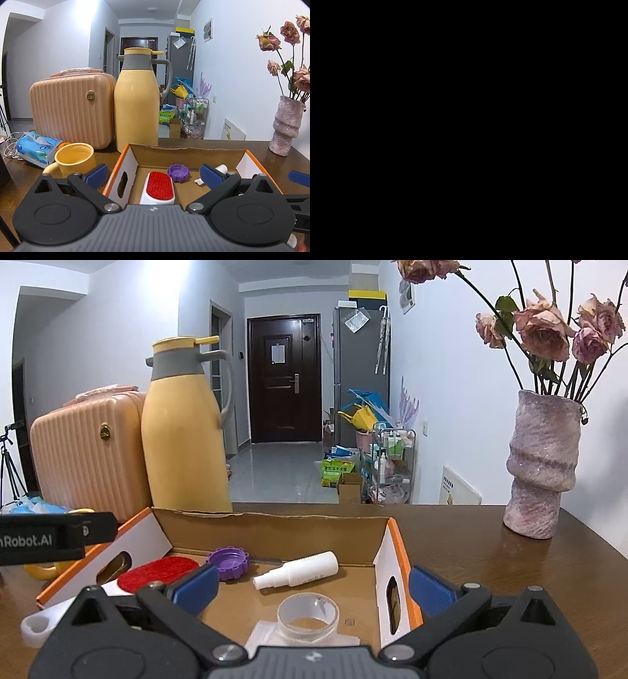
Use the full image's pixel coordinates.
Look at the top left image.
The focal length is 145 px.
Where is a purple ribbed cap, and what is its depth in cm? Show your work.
Location: (178, 172)
Edge pixels: (167, 172), (189, 174)
Apparent size = sqrt((189 - 167)**2 + (174 - 172)**2) = 22 px
Real size ~ 5.3 cm
Depth = focal length * real size / apparent size = 145 * 5.3 / 22 = 34.9 cm
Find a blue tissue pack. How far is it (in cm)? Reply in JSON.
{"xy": [38, 149], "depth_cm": 29.7}
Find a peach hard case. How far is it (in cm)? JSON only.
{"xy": [72, 108], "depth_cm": 36.8}
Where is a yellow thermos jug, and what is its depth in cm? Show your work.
Location: (136, 101)
Edge pixels: (113, 97), (160, 102)
Apparent size = sqrt((160 - 113)**2 + (102 - 97)**2) = 47 px
Real size ~ 13.2 cm
Depth = focal length * real size / apparent size = 145 * 13.2 / 47 = 40.7 cm
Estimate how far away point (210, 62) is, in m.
1.792
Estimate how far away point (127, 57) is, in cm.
35.4
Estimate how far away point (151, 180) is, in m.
0.262
